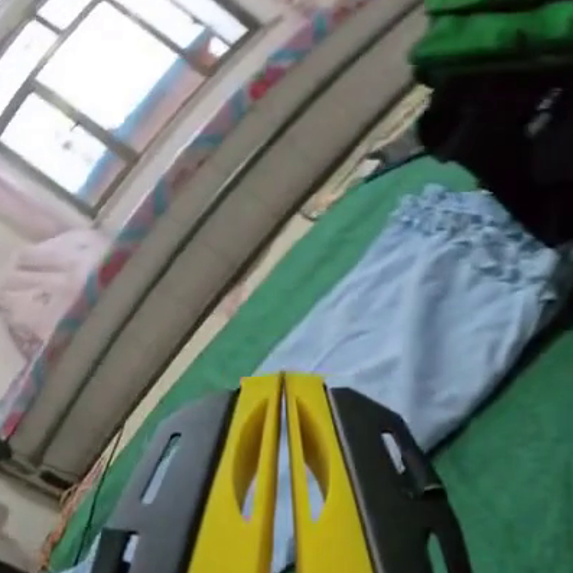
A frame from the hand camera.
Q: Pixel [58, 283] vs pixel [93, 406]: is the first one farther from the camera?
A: Yes
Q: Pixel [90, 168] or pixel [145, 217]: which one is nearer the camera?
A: It's pixel [145, 217].
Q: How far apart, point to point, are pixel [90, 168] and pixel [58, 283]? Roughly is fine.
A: roughly 1.4 meters
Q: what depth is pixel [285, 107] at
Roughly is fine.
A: 1.6 meters.
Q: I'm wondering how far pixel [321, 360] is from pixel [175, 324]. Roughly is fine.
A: Approximately 1.4 meters.
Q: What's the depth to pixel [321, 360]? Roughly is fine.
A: Depth: 0.6 meters.
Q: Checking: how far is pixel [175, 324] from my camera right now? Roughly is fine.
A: Depth: 1.8 meters.
